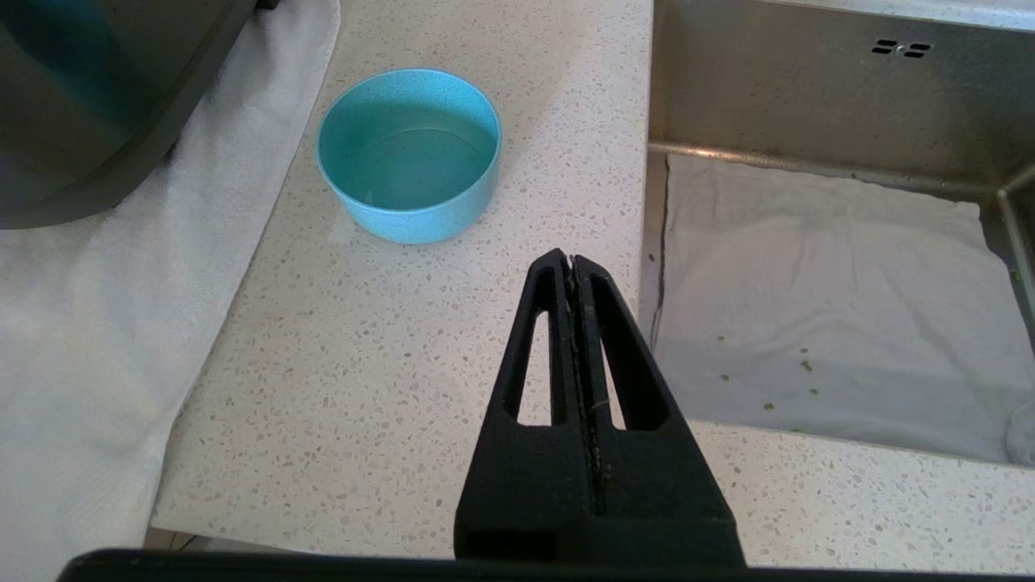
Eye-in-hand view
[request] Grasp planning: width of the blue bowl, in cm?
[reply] I'd put it at 11.0 centimeters.
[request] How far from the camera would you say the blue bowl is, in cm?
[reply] I'd estimate 35.1 centimeters.
